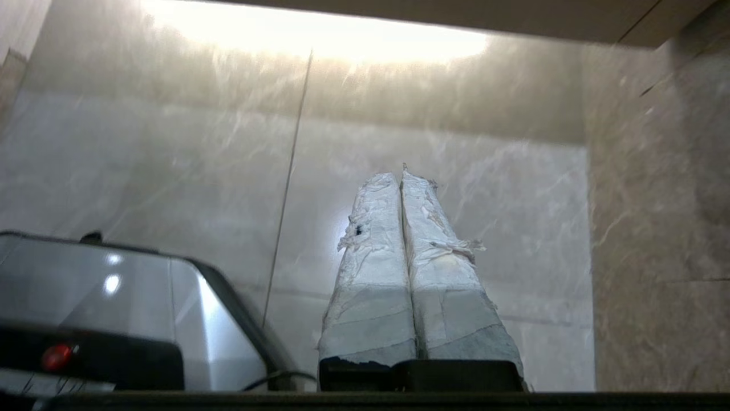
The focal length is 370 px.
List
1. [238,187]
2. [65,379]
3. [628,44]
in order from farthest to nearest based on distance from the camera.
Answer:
[238,187] → [628,44] → [65,379]

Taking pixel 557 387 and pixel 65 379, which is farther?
pixel 557 387

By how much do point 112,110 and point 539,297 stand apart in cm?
89.2

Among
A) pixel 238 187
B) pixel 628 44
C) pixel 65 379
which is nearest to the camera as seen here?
pixel 65 379

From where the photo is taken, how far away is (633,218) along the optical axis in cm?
57.4

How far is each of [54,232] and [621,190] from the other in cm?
100.2

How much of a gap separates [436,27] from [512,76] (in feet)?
0.640

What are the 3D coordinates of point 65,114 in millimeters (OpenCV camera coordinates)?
(-598, -183, 722)

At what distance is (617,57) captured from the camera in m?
0.655

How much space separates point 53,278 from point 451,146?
0.636m

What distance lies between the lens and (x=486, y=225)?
680 mm

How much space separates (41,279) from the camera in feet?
1.320

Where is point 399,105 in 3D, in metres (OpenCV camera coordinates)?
(0.066, -0.203, 0.741)

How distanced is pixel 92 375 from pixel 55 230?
1.365 ft

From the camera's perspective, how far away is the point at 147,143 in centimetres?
71.0

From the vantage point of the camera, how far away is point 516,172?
707 millimetres

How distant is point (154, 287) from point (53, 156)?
505mm

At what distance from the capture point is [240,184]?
0.692 metres

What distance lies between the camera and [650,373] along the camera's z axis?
1.688 feet

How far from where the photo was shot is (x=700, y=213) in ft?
1.507

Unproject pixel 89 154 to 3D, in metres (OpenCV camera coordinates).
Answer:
(-0.534, -0.100, 0.701)

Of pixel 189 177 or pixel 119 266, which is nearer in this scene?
pixel 119 266

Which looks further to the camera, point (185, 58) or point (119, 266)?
point (185, 58)
